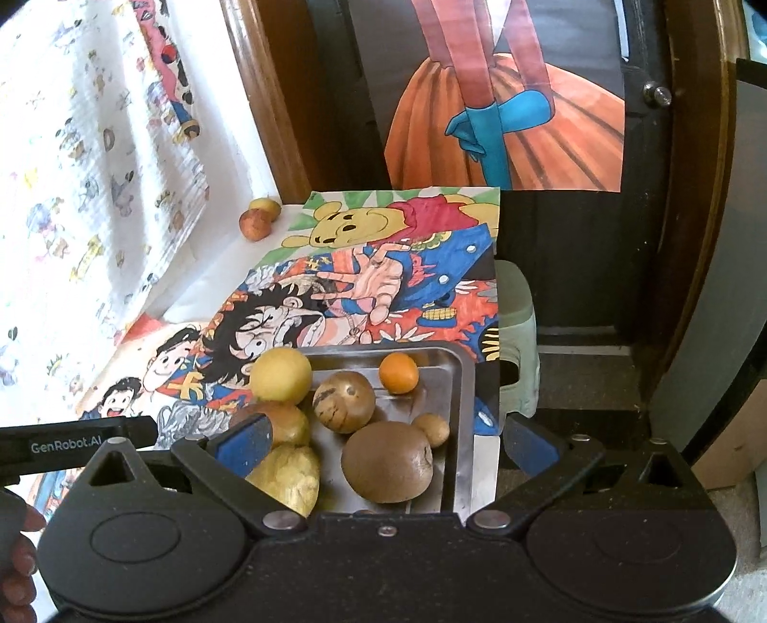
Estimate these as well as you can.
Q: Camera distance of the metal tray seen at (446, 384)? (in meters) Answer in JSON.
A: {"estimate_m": 0.296}
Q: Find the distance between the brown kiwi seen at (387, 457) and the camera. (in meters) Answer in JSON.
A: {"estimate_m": 0.215}
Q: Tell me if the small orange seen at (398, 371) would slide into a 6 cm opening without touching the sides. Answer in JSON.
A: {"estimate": true}
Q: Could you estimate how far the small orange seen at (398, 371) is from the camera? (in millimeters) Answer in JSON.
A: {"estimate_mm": 288}
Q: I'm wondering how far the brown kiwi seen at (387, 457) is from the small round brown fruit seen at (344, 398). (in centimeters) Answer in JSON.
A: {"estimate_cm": 6.5}
